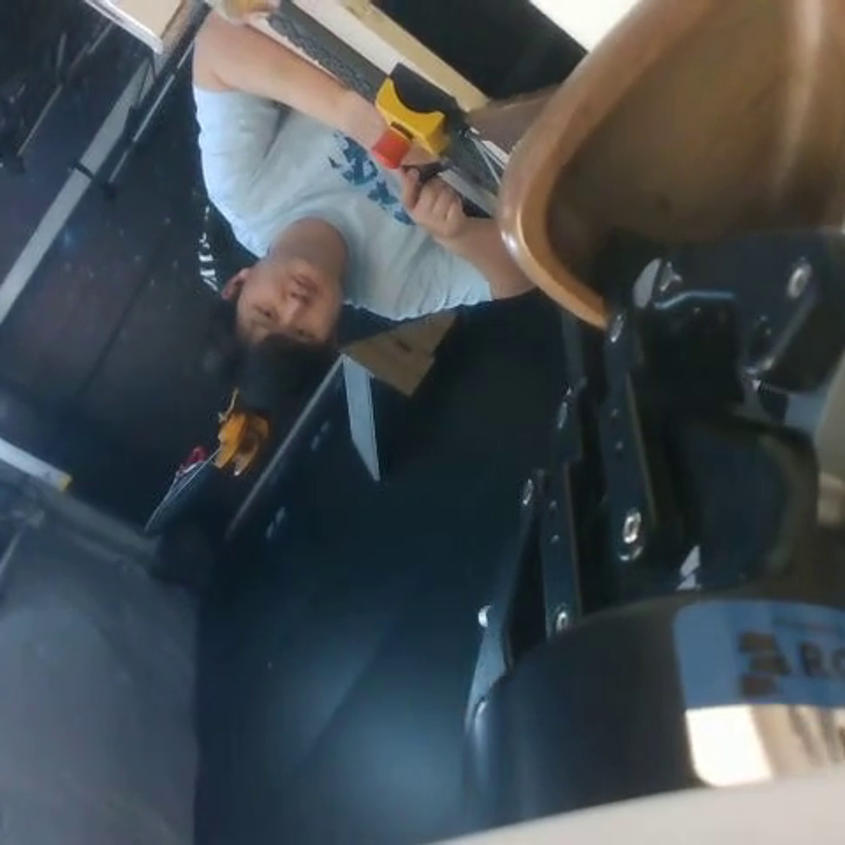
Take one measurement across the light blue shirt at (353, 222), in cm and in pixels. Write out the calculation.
Actual size ~ 52.7 cm
Endpoints: (200, 143), (490, 293)
Size in the image = sqrt((490 - 200)**2 + (293 - 143)**2) = 326 px
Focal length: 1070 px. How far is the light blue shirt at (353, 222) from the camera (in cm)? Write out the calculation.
Depth = focal length * actual size / size in the image = 1070 * 52.7 / 326 = 173.0 cm
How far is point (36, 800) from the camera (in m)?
2.824
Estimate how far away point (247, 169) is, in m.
1.740
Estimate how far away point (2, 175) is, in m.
4.195
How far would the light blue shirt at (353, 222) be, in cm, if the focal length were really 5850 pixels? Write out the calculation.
Depth = focal length * actual size / size in the image = 5850 * 52.7 / 326 = 945.7 cm
